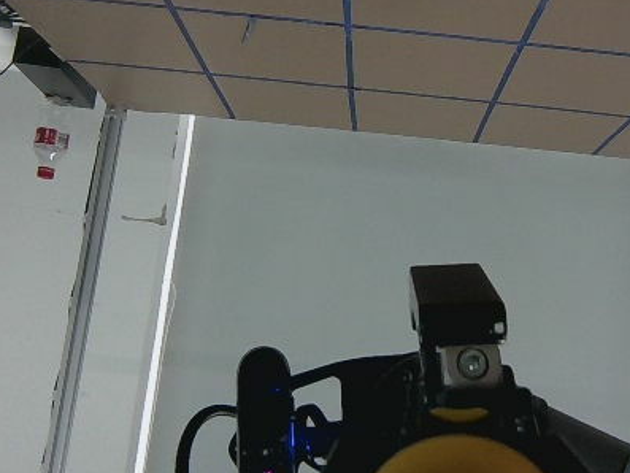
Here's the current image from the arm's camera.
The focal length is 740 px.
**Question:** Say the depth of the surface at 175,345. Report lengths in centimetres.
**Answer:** Its depth is about 244.1 cm.

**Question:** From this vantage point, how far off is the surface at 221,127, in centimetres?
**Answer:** Close to 250.6 cm.

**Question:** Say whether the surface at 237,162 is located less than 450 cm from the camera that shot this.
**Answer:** Yes.

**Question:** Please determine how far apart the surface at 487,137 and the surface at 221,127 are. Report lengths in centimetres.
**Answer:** They're about 129.9 cm apart.

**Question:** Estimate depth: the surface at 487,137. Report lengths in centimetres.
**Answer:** Around 139.1 cm.

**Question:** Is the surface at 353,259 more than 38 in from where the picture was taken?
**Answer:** Yes.

